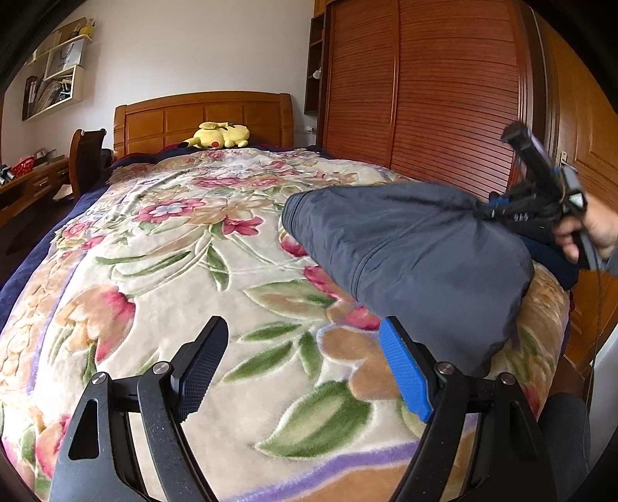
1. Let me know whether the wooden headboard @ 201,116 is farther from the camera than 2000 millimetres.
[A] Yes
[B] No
B
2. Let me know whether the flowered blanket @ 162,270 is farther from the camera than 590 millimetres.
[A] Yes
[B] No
B
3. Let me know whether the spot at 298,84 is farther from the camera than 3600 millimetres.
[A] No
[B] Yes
A
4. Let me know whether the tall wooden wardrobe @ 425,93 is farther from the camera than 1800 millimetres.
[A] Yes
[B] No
B
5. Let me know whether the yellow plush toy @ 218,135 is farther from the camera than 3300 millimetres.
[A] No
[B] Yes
A
